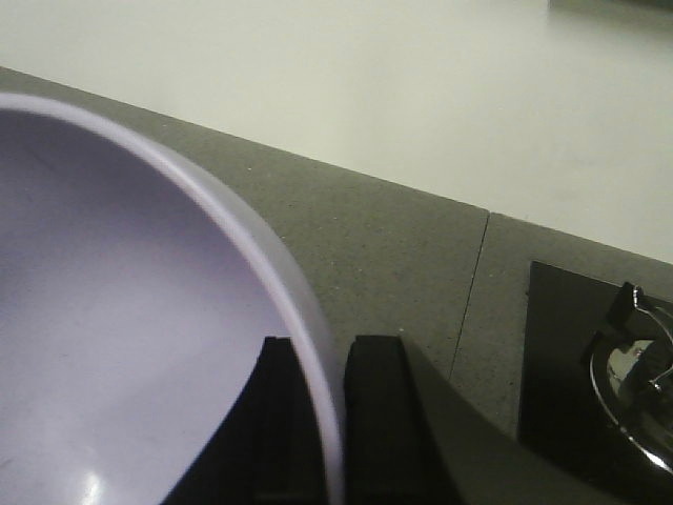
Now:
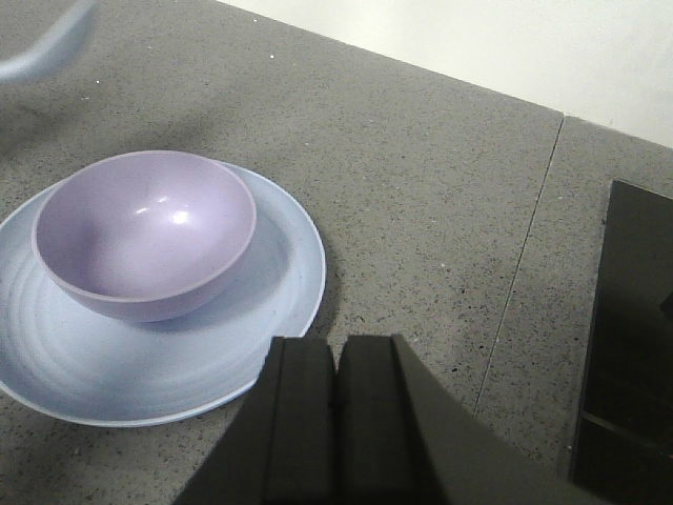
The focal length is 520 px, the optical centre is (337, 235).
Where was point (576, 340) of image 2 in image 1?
[511, 384]
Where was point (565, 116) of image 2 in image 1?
[490, 212]
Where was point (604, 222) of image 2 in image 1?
[526, 293]
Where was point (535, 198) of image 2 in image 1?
[471, 276]
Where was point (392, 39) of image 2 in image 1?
[347, 154]
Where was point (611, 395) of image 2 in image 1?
[541, 424]
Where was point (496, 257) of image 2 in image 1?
[444, 322]
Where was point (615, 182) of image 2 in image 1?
[533, 262]
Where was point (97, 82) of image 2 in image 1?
hidden
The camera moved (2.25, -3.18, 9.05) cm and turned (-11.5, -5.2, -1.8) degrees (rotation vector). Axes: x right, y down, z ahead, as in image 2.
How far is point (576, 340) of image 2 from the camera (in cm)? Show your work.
Match in image 1: (511, 384)
Lens distortion: small
With the camera's turn undone = (511, 384) rotated by (11.5, 5.2, 1.8) degrees = (554, 285)
Parallax in y = 285 - 340 = -55 px
Pixels from centre = 285 - 235 = 50 px
Depth = (focal length × move down - pixels from centre × move ahead) / parallax = (520 × (-3.18) - 50 × 9.05) / (-55) = (-1653.6 - 452.5) / (-55) = -2106.1 / (-55) = 38.3 cm
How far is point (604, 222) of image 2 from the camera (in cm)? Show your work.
Match in image 1: (526, 293)
Lens distortion: small
With the camera's turn undone = (526, 293) rotated by (11.5, 5.2, 1.8) degrees = (580, 195)
Parallax in y = 195 - 222 = -27 px
Pixels from centre = 195 - 235 = -40 px
Depth = (focal length × move down - pixels from centre × move ahead) / parallax = (520 × (-3.18) - (-40) × 9.05) / (-27) = (-1653.6 - (-362)) / (-27) = -1291.6 / (-27) = 47.8 cm
